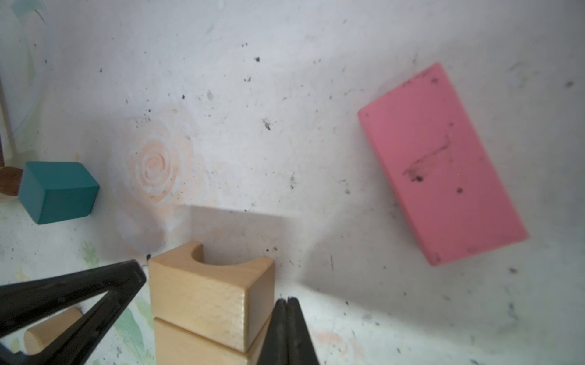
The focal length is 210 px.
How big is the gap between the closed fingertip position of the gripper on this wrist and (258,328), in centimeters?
1.6

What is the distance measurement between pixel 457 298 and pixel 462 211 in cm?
4.0

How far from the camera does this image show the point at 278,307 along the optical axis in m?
0.09

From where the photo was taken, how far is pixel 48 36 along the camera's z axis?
162 millimetres

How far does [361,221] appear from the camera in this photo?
3.73 inches

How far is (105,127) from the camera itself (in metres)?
0.15

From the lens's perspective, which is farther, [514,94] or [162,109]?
[162,109]

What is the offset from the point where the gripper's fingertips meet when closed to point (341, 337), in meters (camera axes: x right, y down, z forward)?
(0.029, 0.018, 0.010)

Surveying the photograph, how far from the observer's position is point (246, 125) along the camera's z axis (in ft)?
0.36

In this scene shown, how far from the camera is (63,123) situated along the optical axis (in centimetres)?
16.9

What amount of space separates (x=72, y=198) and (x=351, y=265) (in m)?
0.20

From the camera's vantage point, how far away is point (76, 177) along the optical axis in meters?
0.15

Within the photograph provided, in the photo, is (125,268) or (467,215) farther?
(125,268)

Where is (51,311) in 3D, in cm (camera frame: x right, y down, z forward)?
(-10.8, 5.0, 9.3)

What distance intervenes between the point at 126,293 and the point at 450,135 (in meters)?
0.17

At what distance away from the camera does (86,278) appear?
0.10 meters

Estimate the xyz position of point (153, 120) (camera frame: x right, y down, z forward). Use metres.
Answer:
(-0.086, -0.045, 0.133)

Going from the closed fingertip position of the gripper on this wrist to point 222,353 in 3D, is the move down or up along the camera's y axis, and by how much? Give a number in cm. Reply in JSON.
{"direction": "down", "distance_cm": 1.7}

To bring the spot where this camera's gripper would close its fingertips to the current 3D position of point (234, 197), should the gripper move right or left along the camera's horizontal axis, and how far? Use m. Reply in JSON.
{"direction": "left", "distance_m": 0.029}

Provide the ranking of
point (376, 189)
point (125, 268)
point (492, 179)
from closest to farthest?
point (492, 179) < point (376, 189) < point (125, 268)

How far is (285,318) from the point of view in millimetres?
80

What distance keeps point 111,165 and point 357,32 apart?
0.590 feet

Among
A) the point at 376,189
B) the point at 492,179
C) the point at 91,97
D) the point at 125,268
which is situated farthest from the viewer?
the point at 91,97

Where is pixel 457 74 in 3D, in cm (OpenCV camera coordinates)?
(6.4, -4.2, 7.7)

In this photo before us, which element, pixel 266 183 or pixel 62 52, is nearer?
pixel 266 183

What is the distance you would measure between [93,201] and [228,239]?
0.13 meters

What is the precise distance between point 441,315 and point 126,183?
0.659 feet
